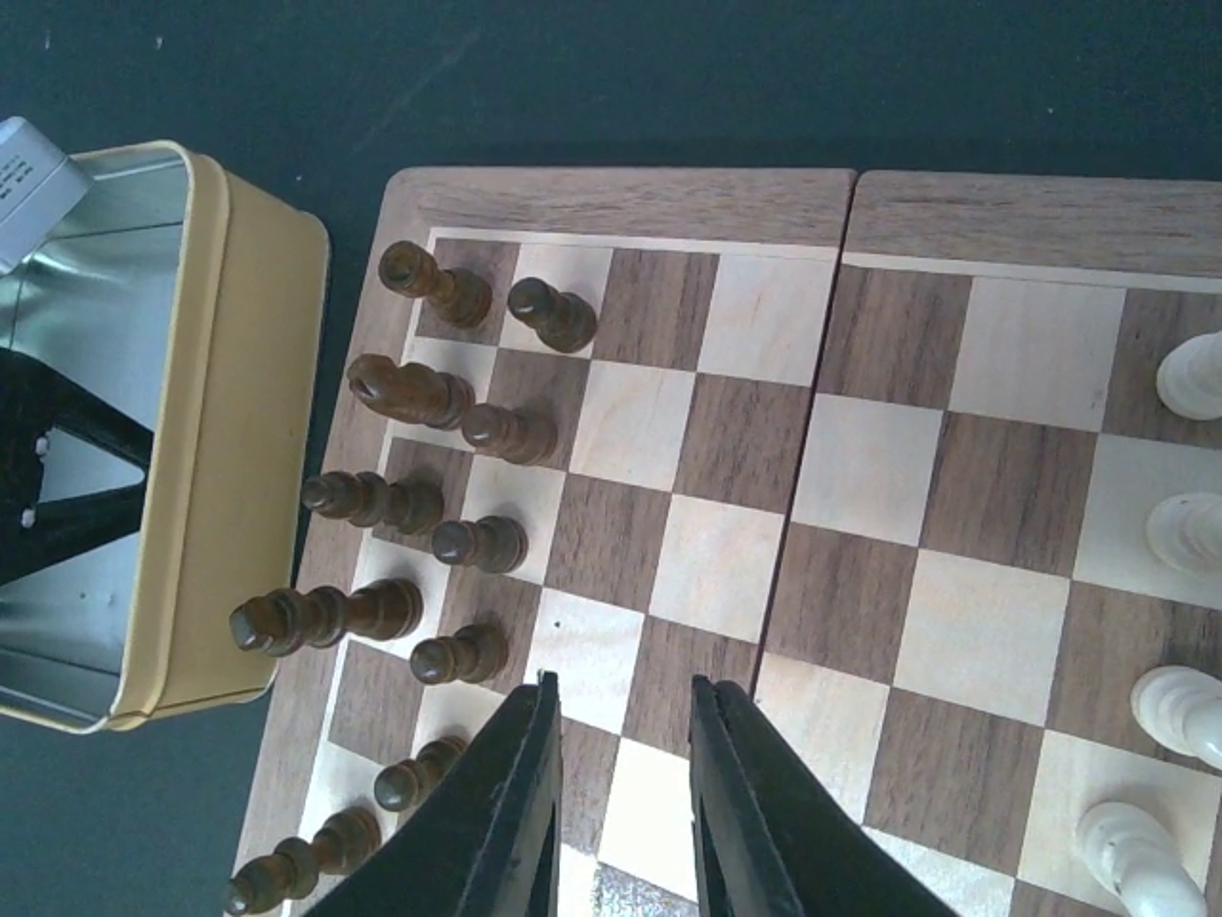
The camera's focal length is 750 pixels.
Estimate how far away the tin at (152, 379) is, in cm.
22.5
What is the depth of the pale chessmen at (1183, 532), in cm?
14.2
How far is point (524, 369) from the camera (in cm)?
20.6
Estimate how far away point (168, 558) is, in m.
0.218
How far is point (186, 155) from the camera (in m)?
0.226
